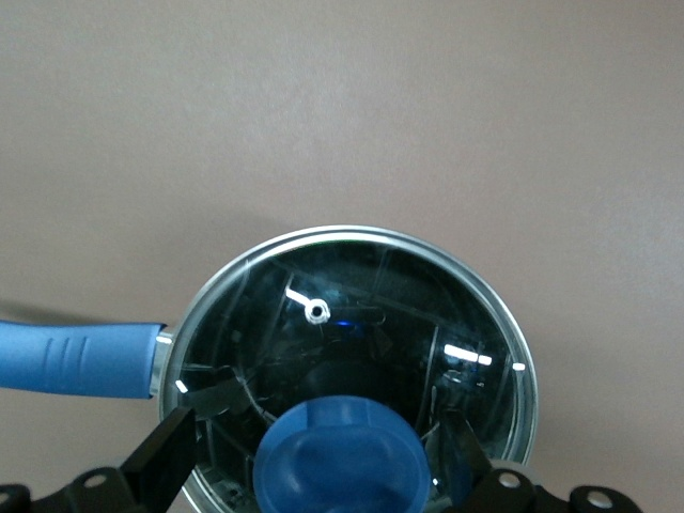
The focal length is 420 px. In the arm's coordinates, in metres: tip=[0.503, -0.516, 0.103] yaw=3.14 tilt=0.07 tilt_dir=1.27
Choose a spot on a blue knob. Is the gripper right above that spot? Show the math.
Blue knob: at (342, 454)
Where the gripper would land: (319, 417)
Error right in the picture ~ 0.010 m
Error up in the picture ~ 0.003 m
Picture right, in the arm's axes = (cos(yaw), sin(yaw)) = (cos(3.14), sin(3.14)) = (-1.000, 0.002)
Picture up, in the arm's axes = (-sin(yaw), cos(yaw)) = (-0.002, -1.000)
Move = error right * picture right + error up * picture up = 0.010 * (-1.000, 0.002) + 0.003 * (-0.002, -1.000) = (-0.010, -0.003) m
New position = tip + move = (0.503, -0.516) + (-0.010, -0.003) = (0.493, -0.519) m
Distance to move = sqrt((-0.010)**2 + (-0.003)**2) = 0.010 m
Lined up (within 0.02 m)? 0.010 < 0.02, so yes
